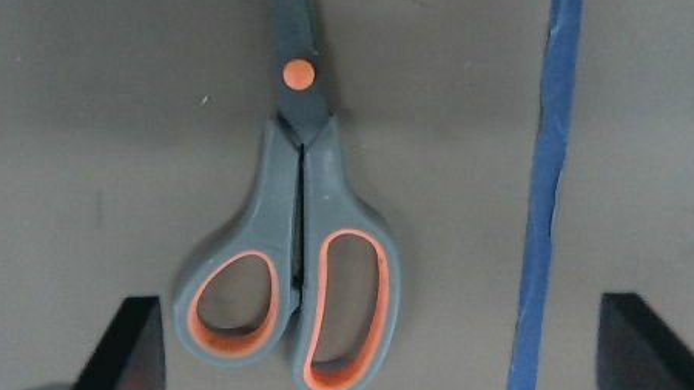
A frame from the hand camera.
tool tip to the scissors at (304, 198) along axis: 7.8cm
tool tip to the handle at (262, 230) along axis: 7.8cm
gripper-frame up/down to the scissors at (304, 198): up: 2.0cm
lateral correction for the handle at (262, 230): left
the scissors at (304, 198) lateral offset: left: 1.8cm
